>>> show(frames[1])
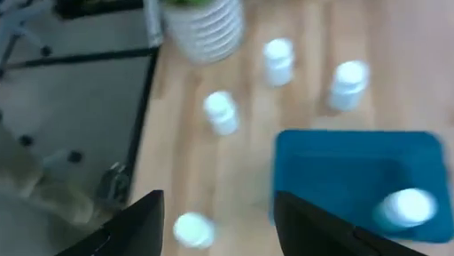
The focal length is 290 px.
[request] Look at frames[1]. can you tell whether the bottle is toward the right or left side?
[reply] right
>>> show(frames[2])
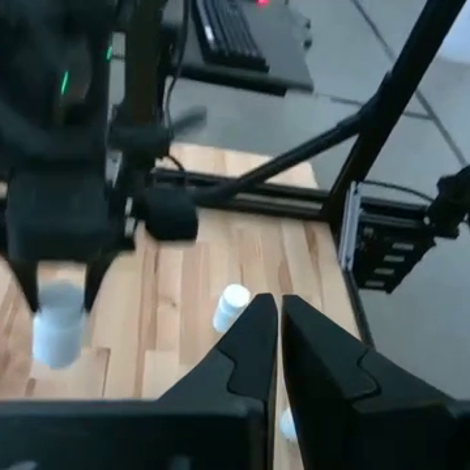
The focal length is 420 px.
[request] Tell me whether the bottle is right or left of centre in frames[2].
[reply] left
